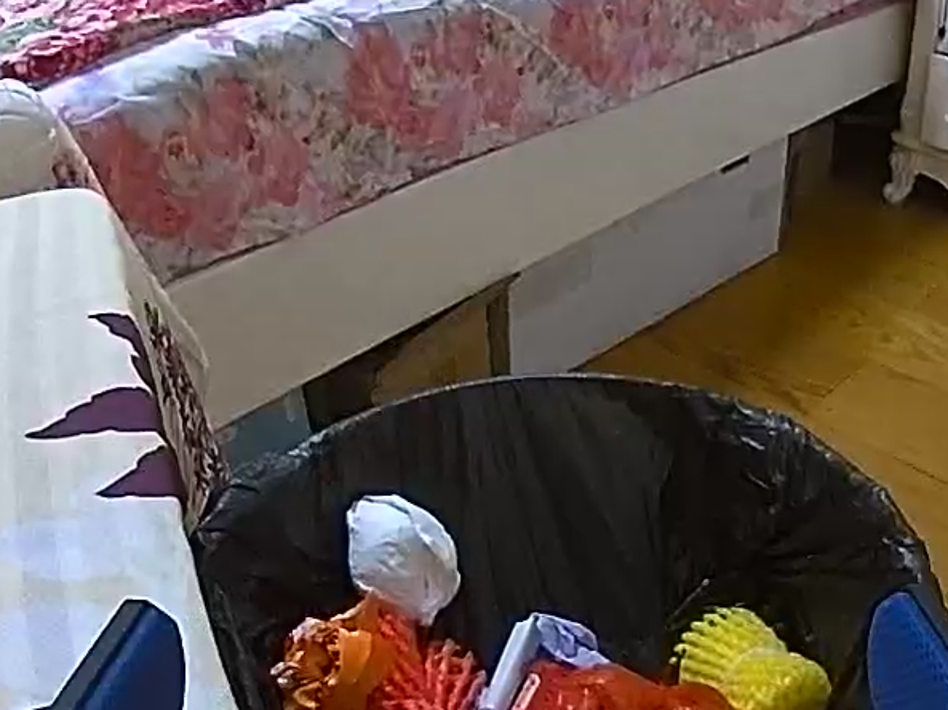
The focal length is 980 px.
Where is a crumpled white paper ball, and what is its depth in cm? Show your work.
Pixel: (402, 554)
Edge pixels: (345, 521), (458, 588)
Size in the image = √((458 - 345)² + (588 - 521)²) = 131 px
Actual size ≈ 5.6 cm
Distance from the camera = focal length × actual size / size in the image = 980 × 5.6 / 131 = 41.9 cm
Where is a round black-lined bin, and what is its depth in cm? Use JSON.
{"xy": [846, 542], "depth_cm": 37.0}
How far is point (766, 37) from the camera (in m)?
1.353
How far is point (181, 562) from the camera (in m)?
0.268
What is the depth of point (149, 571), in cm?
26.2
